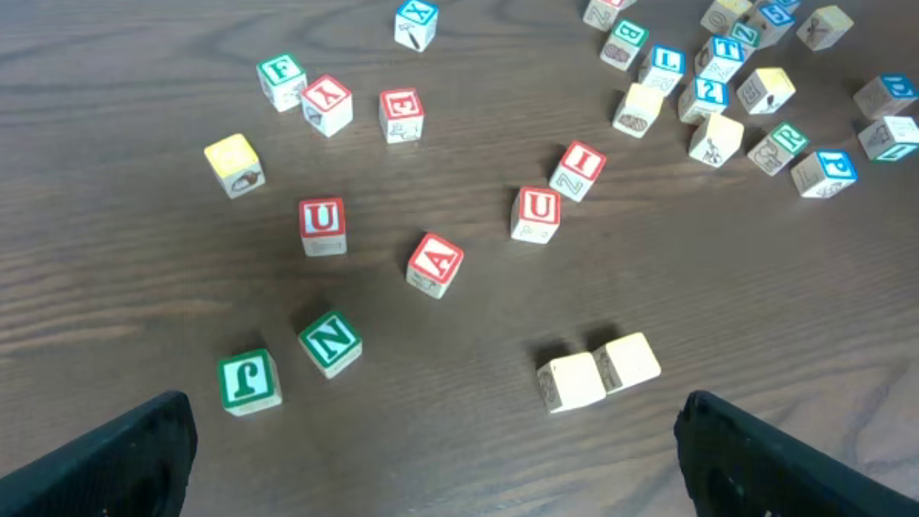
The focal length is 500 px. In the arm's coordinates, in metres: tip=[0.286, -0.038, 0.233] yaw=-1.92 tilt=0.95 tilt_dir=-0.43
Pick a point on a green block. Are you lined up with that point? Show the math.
Green block: at (330, 341)
Spot straight below the gripper: (384, 482)
Error right in the image: about -0.039 m
Error up in the image: about 0.078 m
Image right, in the arm's axes = (cos(yaw), sin(yaw)) = (cos(-1.92), sin(-1.92)) = (-0.342, -0.940)
Image up, in the arm's axes = (-sin(yaw), cos(yaw)) = (0.940, -0.342)
Move = error right * image right + error up * image up = -0.039 * (-0.342, -0.940) + 0.078 * (0.940, -0.342) = (0.087, 0.010) m
Target = tip + move = (0.286, -0.038) + (0.087, 0.010) = (0.373, -0.028) m
Distance to move = sqrt(0.087^2 + 0.010^2) = 0.088 m
Lined up (within 0.02 m)? 0.088 >= 0.02, so no
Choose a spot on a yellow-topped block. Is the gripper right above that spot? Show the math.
Yellow-topped block: at (232, 157)
Spot straight below the gripper: (384, 482)
Error right in the image: about -0.123 m
Error up in the image: about 0.210 m
Image right, in the arm's axes = (cos(yaw), sin(yaw)) = (cos(-1.92), sin(-1.92)) = (-0.342, -0.940)
Image up, in the arm's axes = (-sin(yaw), cos(yaw)) = (0.940, -0.342)
Move = error right * image right + error up * image up = -0.123 * (-0.342, -0.940) + 0.210 * (0.940, -0.342) = (0.239, 0.044) m
Target = tip + move = (0.286, -0.038) + (0.239, 0.044) = (0.525, 0.006) m
Distance to move = sqrt(0.239^2 + 0.044^2) = 0.243 m
Lined up (within 0.02 m)? 0.243 >= 0.02, so no
